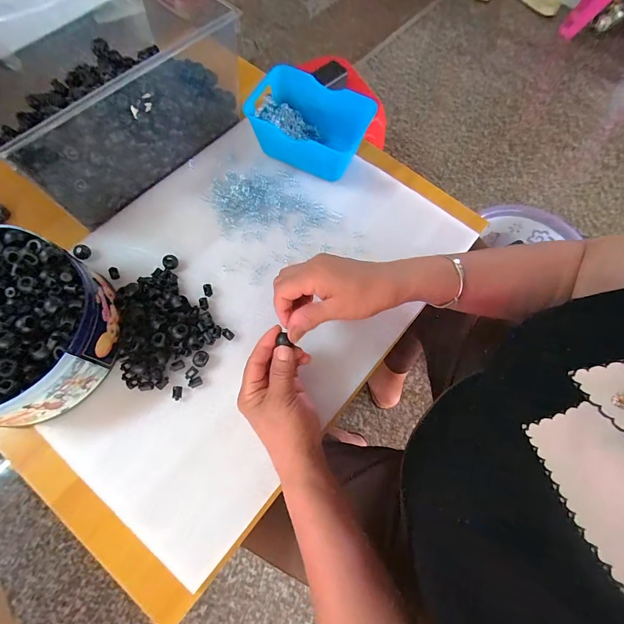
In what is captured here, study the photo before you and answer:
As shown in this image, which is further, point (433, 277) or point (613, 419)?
point (433, 277)

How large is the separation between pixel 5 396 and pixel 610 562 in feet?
1.405

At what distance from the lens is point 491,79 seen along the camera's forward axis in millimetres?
1306

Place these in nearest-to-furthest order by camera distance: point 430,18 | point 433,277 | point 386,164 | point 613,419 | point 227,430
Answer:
point 613,419, point 433,277, point 227,430, point 386,164, point 430,18

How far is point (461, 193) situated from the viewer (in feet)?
3.706

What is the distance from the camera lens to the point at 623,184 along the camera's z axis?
3.886 ft

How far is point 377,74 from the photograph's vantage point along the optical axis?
1.246 meters

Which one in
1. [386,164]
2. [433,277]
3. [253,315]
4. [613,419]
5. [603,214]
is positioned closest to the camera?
[613,419]

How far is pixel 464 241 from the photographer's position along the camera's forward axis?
1.484 feet

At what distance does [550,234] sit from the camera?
74.2 centimetres

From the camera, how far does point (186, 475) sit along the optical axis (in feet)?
1.115

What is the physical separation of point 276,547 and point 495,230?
76.0 centimetres

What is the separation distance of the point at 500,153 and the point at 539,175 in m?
0.152

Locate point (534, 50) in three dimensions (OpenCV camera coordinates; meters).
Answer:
(0.901, -1.054, 1.396)

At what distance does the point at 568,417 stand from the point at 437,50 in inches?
62.52

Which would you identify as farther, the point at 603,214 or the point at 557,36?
the point at 557,36

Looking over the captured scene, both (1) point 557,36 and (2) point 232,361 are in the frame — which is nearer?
(2) point 232,361

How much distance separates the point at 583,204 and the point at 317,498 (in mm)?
1336

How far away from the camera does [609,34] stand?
4.682 feet

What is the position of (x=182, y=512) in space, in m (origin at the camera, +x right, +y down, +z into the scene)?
(-0.126, 0.195, 0.327)

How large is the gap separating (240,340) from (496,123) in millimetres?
1348

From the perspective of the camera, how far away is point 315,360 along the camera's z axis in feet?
1.292

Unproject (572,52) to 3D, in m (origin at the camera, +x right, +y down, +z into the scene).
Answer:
(1.070, -1.062, 1.413)
